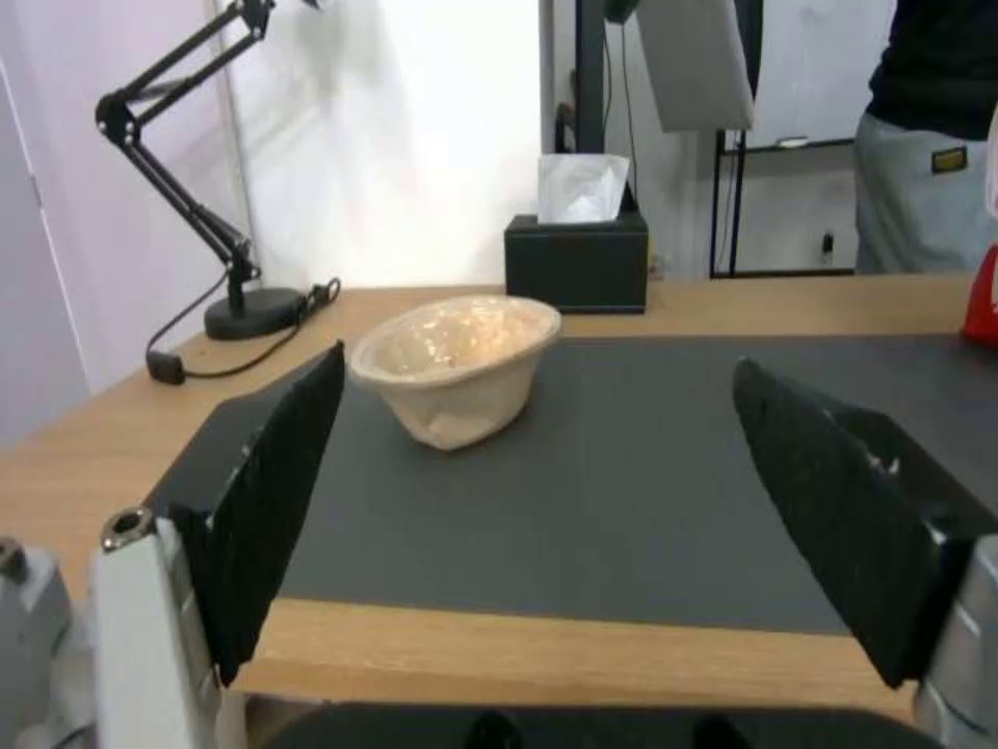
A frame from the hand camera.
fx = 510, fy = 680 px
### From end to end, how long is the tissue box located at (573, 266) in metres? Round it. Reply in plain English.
The span of the tissue box located at (573, 266) along its longest direction is 0.20 metres.

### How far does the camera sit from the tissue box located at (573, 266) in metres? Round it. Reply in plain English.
The estimated depth of the tissue box located at (573, 266) from the camera is 0.72 metres.

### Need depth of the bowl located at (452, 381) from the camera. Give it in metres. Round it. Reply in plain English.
Looking through the camera, the bowl located at (452, 381) is about 0.40 metres away.

